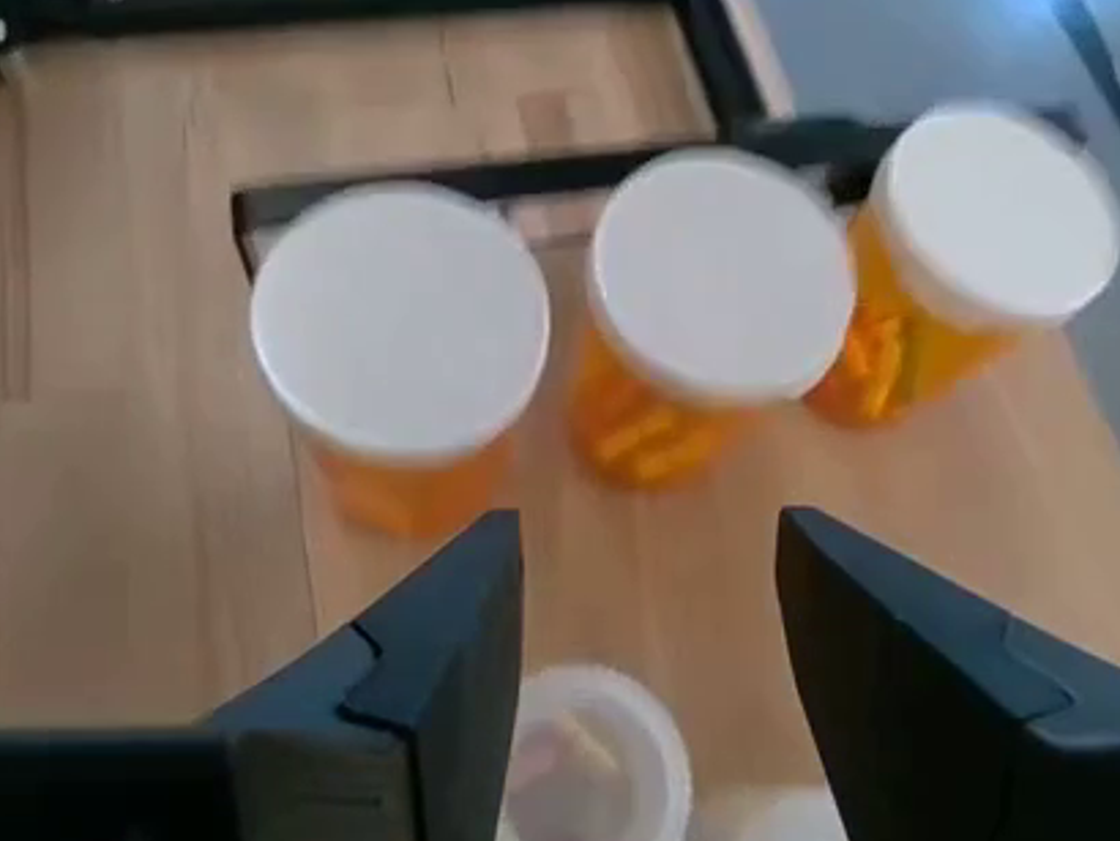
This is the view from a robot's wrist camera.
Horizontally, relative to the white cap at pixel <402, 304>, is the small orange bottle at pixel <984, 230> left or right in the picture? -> Right.
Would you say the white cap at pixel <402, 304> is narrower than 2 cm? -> No.
